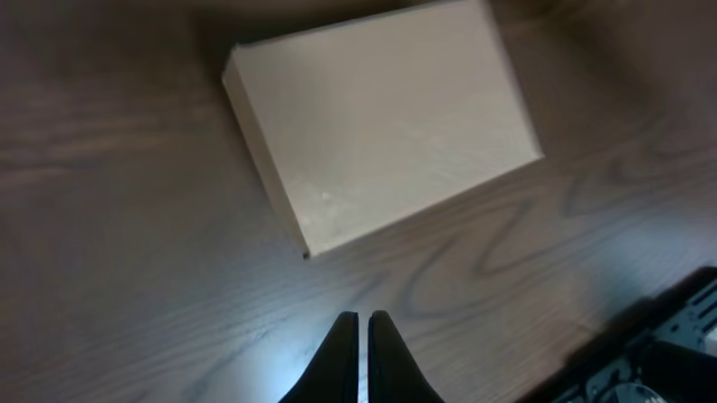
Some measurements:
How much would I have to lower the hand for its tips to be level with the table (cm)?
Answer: 23.9 centimetres
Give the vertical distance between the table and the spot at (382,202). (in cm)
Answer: 10.7 centimetres
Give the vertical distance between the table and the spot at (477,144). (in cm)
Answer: 10.5 centimetres
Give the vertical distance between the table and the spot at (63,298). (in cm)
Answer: 0.0 centimetres
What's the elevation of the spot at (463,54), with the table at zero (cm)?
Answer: 10.3 centimetres
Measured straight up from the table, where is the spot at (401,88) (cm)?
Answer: 10.4 centimetres
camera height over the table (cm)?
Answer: 33.0 centimetres
